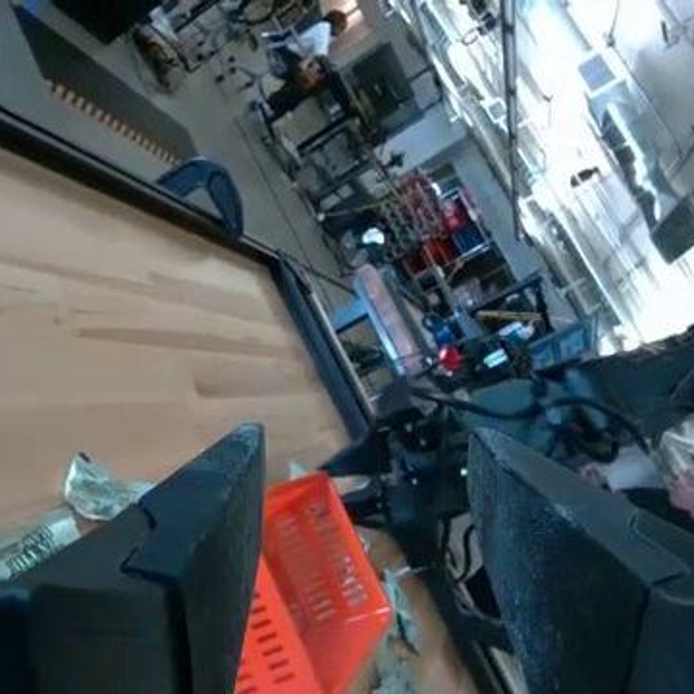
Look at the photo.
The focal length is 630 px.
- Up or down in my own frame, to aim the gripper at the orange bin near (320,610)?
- Down.
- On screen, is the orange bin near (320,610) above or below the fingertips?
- Below.
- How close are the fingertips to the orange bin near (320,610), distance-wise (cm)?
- Roughly 37 cm.
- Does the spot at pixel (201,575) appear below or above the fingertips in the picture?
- Below.
